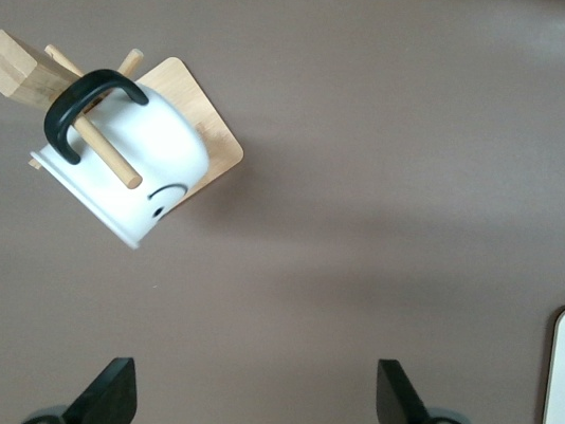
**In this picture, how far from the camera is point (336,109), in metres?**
0.560

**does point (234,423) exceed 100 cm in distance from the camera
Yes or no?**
no

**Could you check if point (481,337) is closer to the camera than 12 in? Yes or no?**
no

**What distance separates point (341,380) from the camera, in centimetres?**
57.8

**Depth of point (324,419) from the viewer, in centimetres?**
58.0

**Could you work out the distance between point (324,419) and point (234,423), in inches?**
5.1

